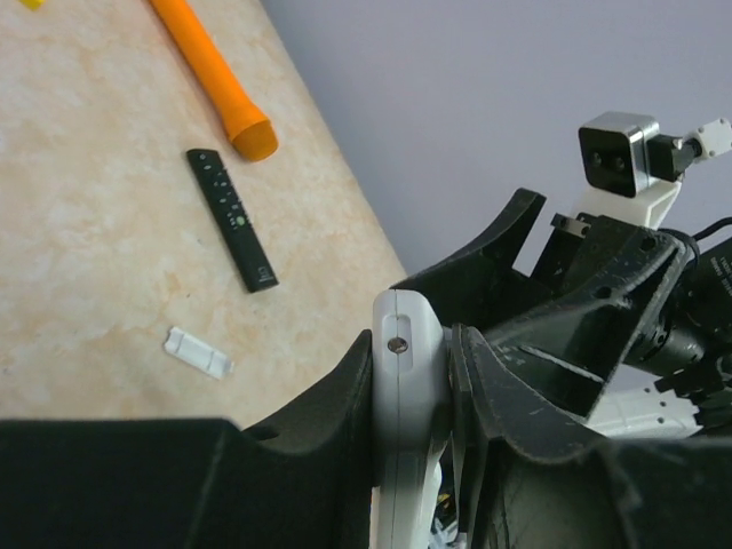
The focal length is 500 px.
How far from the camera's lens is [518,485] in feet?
0.205

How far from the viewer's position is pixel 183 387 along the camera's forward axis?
394 mm

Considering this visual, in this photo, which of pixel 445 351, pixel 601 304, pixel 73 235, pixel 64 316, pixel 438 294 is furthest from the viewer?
pixel 73 235

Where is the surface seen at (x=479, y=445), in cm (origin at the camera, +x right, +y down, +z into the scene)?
(2.1, 3.1, 8.8)

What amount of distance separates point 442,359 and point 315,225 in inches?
20.92

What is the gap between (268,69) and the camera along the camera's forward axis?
0.710 meters

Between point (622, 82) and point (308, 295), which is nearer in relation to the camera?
point (308, 295)

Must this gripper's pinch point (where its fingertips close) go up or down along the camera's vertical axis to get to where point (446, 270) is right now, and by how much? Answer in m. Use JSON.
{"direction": "up", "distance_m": 0.022}

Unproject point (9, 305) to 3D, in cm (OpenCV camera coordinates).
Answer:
(-21.4, 1.9, 32.3)

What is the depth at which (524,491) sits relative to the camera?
2.36 inches

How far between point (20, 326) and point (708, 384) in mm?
448

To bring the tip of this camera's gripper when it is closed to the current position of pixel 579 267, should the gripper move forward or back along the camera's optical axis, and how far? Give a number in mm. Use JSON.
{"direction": "forward", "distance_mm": 114}

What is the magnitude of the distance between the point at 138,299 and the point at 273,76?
1.455 feet

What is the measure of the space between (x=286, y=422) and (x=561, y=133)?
73.9 centimetres

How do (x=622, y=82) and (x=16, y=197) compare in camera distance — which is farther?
(x=622, y=82)

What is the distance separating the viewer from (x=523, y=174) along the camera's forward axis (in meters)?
0.751

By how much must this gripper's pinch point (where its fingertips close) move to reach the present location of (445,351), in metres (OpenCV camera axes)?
(0.004, 0.001, -0.020)

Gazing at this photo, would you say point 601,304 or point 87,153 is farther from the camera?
point 87,153

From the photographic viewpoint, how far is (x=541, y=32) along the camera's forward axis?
2.253 ft

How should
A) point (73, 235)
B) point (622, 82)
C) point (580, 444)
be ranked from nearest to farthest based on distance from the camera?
1. point (580, 444)
2. point (73, 235)
3. point (622, 82)

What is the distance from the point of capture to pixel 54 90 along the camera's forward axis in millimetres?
412

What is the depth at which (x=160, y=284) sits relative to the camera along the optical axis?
1.371 ft

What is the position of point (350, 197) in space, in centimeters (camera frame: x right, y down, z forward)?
(-2.1, -11.7, 75.8)

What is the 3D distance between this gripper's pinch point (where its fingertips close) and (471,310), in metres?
0.161

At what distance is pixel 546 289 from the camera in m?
0.283

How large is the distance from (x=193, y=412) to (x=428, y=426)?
319 millimetres

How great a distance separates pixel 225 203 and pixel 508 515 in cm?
47.1
